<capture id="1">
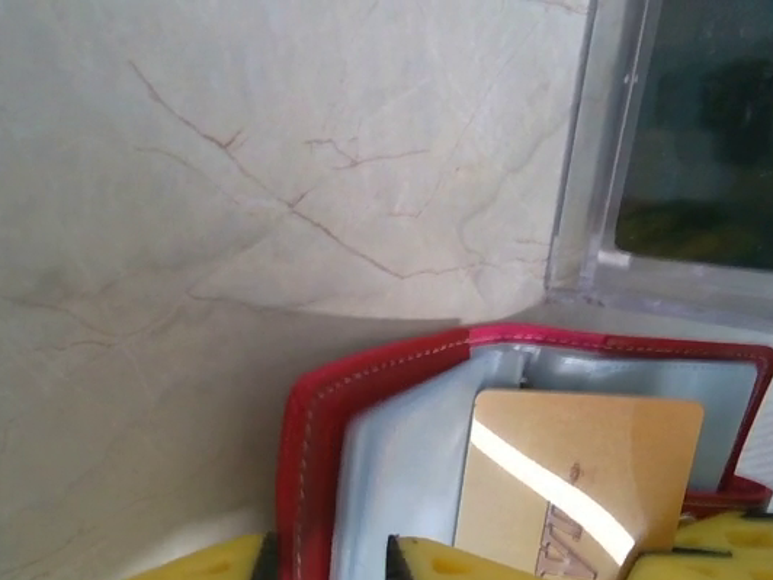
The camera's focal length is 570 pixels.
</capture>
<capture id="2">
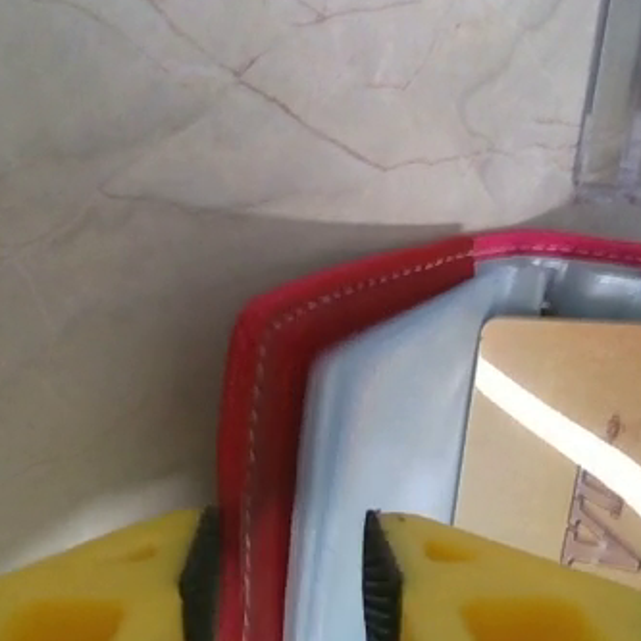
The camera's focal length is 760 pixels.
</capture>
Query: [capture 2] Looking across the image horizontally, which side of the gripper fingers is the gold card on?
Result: Right.
